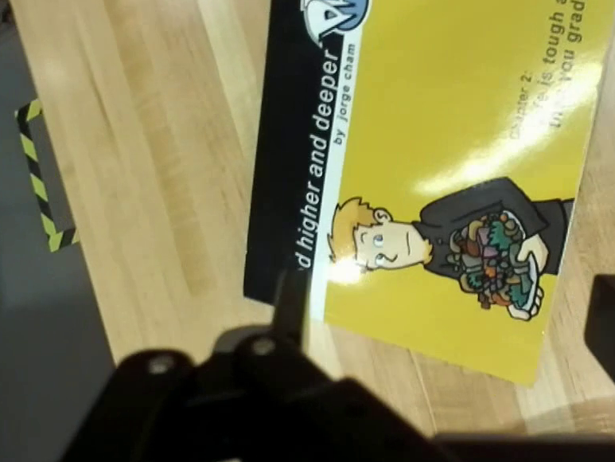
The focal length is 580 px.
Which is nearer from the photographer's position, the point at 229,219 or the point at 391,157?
the point at 391,157

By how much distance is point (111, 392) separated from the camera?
0.337 ft

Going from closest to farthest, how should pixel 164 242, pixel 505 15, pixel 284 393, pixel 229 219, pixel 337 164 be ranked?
pixel 284 393 → pixel 505 15 → pixel 337 164 → pixel 229 219 → pixel 164 242

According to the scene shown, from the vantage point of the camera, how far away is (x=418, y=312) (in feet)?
1.10

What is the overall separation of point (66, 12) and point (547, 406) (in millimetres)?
439

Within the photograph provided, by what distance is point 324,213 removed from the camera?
0.35 meters

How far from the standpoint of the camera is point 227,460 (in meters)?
0.12

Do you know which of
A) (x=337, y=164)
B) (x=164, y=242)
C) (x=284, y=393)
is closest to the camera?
(x=284, y=393)

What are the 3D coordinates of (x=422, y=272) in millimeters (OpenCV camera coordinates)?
(66, 24, 330)

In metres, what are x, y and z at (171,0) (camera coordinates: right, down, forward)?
(-0.093, -0.159, 0.411)

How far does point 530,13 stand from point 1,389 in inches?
95.49

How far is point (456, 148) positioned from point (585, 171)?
0.220ft

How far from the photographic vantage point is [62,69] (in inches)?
18.65

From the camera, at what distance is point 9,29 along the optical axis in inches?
78.60

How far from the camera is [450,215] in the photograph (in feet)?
1.04

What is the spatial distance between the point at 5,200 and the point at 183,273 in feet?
6.31

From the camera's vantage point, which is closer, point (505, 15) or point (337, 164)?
point (505, 15)

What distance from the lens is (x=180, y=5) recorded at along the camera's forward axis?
1.337ft

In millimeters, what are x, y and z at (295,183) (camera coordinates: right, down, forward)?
(-7, -29, 362)

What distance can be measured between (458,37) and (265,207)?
0.509 ft

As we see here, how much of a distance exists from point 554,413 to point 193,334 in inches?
10.08

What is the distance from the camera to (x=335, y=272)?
358mm

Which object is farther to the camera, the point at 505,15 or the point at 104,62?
the point at 104,62
